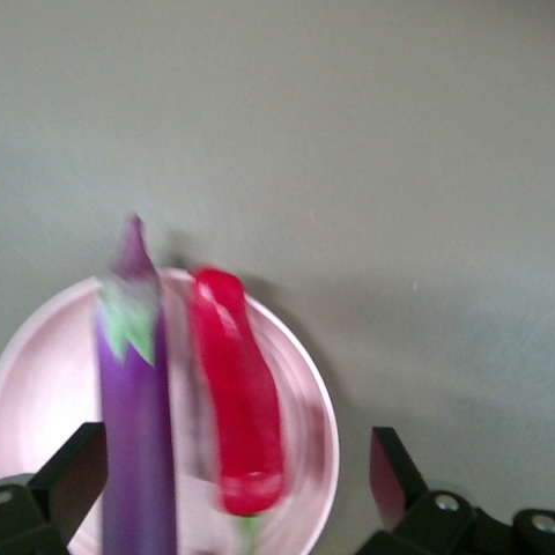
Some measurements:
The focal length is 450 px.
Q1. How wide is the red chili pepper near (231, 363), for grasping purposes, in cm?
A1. 3.2 cm

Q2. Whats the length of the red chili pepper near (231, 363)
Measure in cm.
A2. 12.6 cm

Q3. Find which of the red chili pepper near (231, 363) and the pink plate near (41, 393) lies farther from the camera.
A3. the pink plate

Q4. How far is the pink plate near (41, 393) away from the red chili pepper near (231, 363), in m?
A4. 0.131 m

